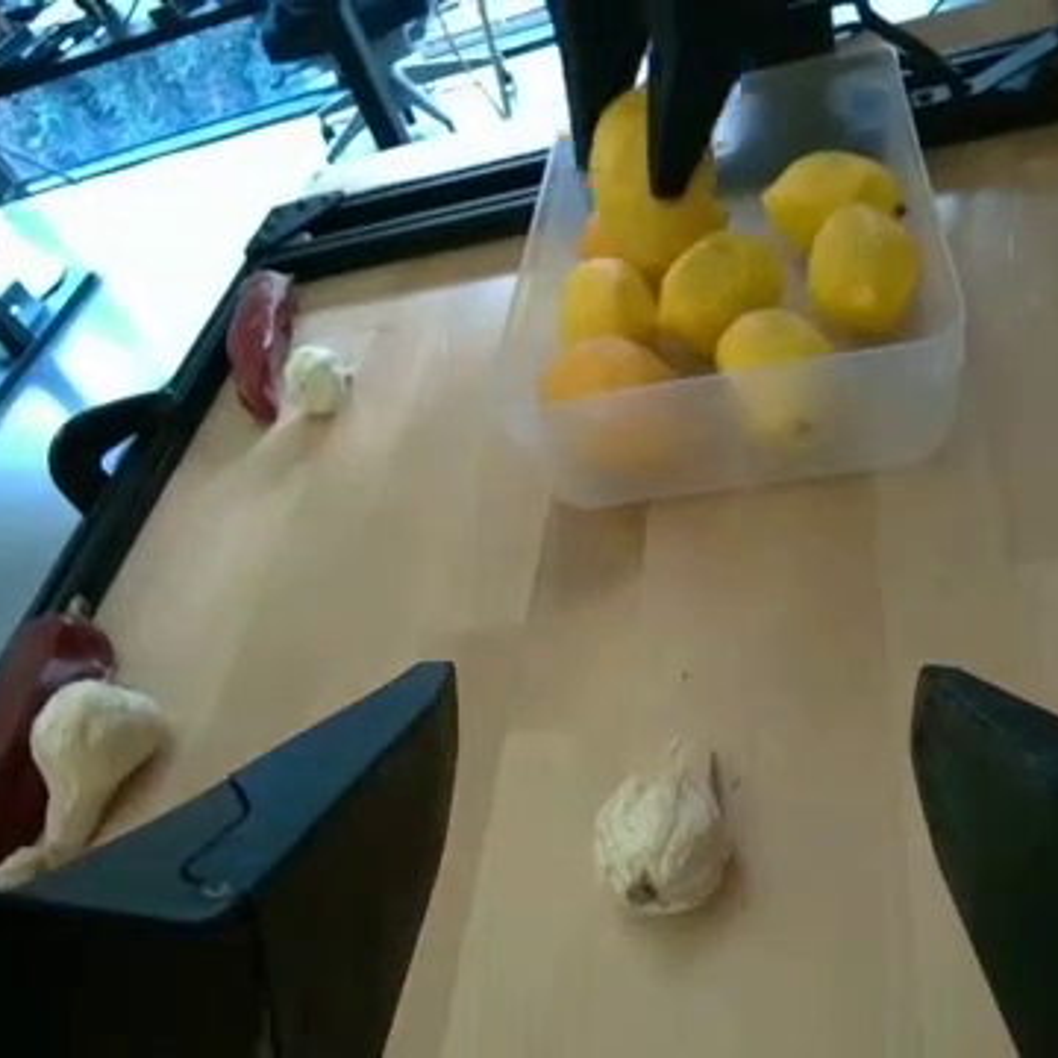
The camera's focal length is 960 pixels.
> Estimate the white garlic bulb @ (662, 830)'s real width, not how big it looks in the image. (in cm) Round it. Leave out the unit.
4
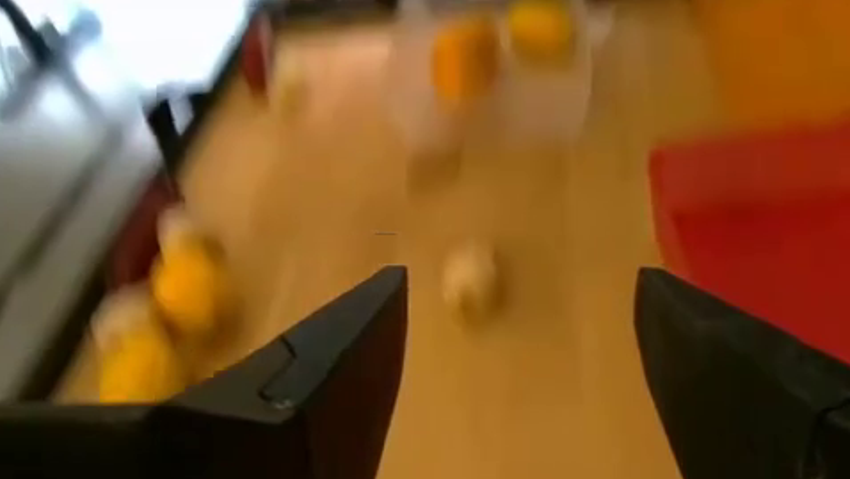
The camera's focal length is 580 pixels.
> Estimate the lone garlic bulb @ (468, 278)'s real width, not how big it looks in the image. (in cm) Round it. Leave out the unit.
4
